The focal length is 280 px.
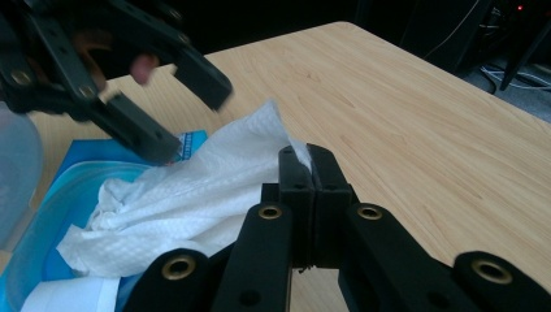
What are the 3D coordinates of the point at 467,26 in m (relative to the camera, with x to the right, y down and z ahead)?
(0.864, -0.580, 1.260)

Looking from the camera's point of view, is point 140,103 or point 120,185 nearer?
point 120,185

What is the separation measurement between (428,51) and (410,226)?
1361 millimetres

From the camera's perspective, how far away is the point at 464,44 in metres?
1.323

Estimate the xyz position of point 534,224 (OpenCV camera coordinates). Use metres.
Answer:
(0.240, 0.063, 0.259)

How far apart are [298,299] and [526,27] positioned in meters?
1.849

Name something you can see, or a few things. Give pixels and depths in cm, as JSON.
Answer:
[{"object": "cloth", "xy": [306, 156], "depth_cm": 10.2}, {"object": "pack", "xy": [83, 161], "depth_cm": 20.6}]

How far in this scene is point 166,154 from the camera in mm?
141

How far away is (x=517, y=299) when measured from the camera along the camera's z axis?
0.047 metres

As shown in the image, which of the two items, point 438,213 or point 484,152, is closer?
point 438,213

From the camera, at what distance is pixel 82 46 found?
15.3cm

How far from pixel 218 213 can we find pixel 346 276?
0.080 meters

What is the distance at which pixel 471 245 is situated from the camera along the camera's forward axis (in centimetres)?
24.3

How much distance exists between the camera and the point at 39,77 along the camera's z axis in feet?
0.416

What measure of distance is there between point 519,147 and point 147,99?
47.0cm

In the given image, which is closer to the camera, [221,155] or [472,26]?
[221,155]

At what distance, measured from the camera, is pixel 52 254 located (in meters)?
0.158

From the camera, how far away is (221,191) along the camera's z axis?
14.3cm
